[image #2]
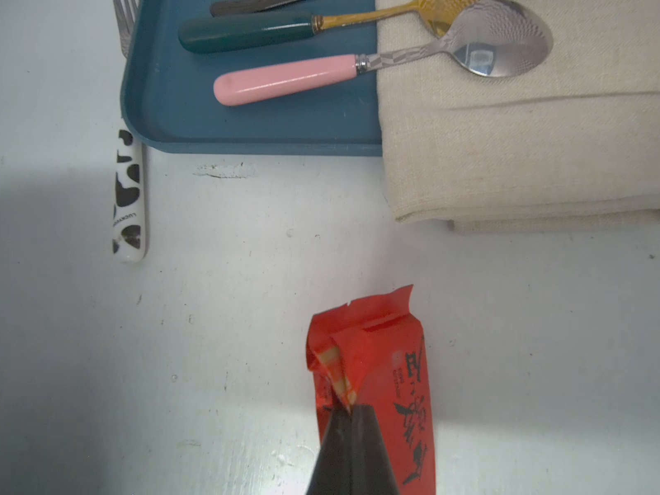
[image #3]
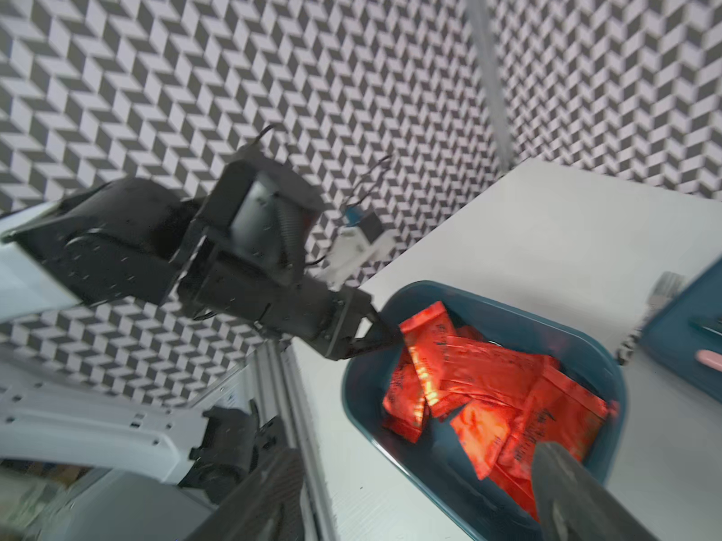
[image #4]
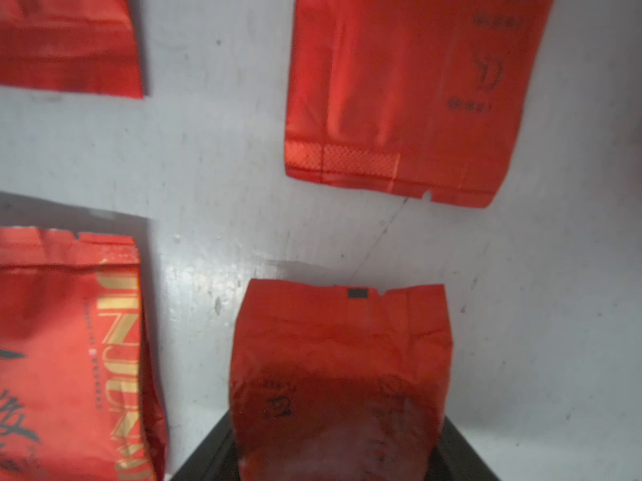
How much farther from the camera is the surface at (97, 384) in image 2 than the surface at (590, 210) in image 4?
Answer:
7.4 cm
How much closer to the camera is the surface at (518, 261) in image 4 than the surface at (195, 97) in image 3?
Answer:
41.2 cm
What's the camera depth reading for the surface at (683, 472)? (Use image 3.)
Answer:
24.9 cm
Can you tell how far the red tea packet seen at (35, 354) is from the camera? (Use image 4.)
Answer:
7.3 cm
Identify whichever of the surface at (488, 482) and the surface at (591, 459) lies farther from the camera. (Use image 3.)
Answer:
the surface at (488, 482)
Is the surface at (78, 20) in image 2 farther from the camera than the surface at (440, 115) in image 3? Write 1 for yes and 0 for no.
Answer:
0
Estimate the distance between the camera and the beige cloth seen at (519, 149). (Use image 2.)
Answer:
12.6 cm
